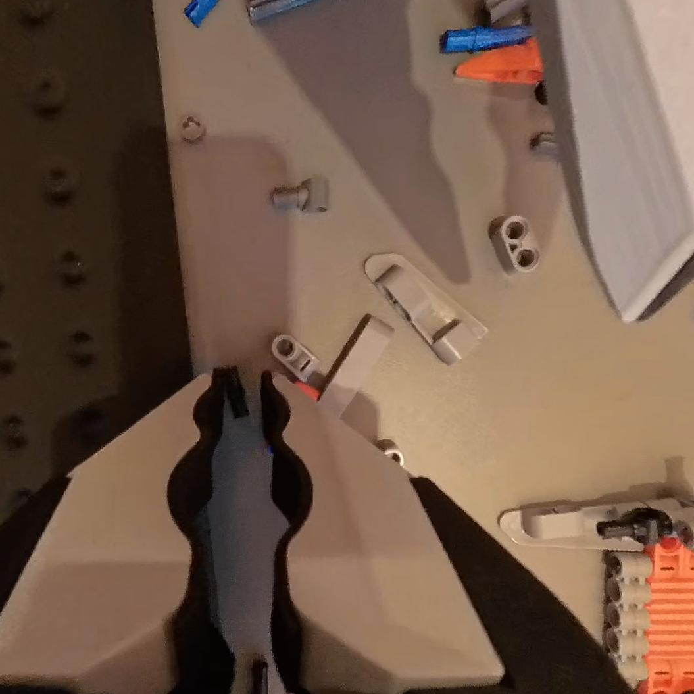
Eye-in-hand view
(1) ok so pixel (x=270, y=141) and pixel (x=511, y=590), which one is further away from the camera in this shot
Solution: Pixel (x=270, y=141).
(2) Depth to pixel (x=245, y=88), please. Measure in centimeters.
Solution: 16.2 cm.
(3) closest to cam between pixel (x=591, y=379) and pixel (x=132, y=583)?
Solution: Pixel (x=132, y=583).
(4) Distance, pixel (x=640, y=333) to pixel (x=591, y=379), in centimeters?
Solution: 1.8 cm.
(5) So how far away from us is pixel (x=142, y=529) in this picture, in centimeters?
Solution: 7.5 cm.
